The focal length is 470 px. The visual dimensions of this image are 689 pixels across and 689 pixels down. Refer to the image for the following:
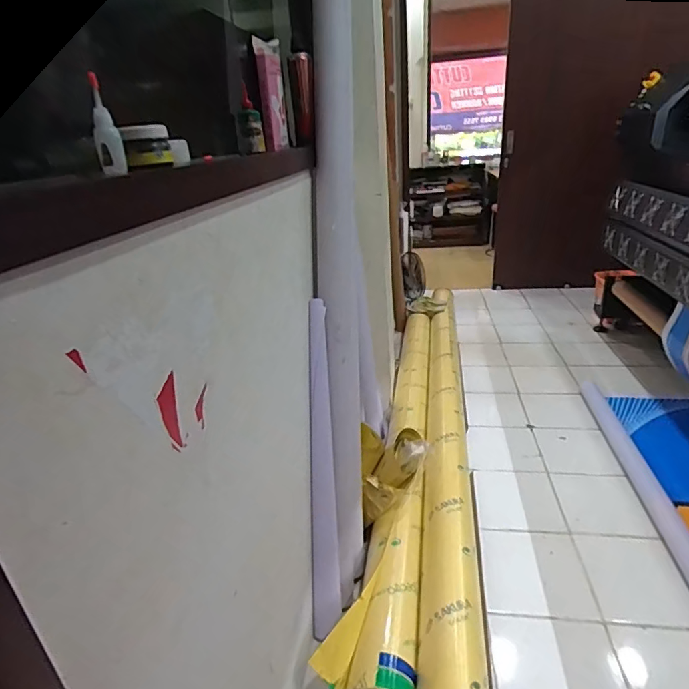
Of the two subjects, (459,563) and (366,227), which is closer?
(459,563)

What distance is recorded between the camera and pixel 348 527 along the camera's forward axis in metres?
1.311

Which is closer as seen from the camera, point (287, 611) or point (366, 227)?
point (287, 611)

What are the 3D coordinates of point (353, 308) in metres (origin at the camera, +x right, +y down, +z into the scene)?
(0.025, -0.097, 1.272)

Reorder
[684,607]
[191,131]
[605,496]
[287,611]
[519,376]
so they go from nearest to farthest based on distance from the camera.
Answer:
[191,131]
[287,611]
[684,607]
[605,496]
[519,376]

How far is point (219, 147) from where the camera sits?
0.922 metres

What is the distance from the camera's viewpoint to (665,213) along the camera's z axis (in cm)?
192.7

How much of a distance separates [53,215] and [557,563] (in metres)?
1.530

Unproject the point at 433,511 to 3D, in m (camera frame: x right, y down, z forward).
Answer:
(0.273, 0.511, 1.434)

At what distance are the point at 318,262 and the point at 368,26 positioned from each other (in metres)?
0.824

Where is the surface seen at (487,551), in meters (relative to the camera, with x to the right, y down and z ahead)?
(0.439, 0.636, 1.438)

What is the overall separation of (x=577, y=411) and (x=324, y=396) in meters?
1.382

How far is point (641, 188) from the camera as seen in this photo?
7.011ft

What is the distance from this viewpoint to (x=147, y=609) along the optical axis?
51.1cm

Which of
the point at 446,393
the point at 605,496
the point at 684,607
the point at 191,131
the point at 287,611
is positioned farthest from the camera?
the point at 446,393

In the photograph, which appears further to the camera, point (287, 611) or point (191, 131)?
point (287, 611)

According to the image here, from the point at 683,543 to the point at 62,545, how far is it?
1.663 meters

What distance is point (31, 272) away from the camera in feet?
1.199

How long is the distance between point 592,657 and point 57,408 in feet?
4.399

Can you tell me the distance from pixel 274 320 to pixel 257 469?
0.285 meters

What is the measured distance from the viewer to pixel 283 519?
3.137ft

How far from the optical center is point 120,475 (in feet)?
1.630

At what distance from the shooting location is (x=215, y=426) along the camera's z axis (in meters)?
0.672
